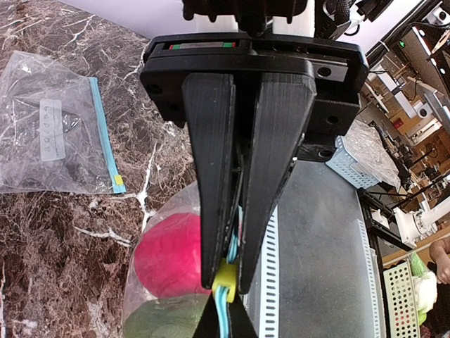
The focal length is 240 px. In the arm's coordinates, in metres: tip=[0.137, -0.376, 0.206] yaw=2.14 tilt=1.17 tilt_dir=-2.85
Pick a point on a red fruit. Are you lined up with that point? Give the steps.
Red fruit: at (167, 265)
Spot straight below the gripper: (131, 313)
Offset right in the picture ≈ -0.006 m (measured parallel to the ground, though from here the point appears right of the landing spot)
Offset up in the picture ≈ 0.028 m
Picture right, in the arm's axes = (cos(yaw), sin(yaw)) = (cos(2.14), sin(2.14)) = (-0.539, 0.842)
Picture up, in the arm's axes = (-sin(yaw), cos(yaw)) = (-0.842, -0.539)
Move = offset right · picture right + offset up · picture up = -0.006 · (-0.539, 0.842) + 0.028 · (-0.842, -0.539) = (-0.020, -0.020) m
Goal = tip + move = (0.137, -0.376) + (-0.020, -0.020) = (0.117, -0.396) m
Length of the move = √((-0.020)² + (-0.020)²) = 0.028 m
Lined up (within 0.02 m)? 0.028 ≥ 0.02, so no
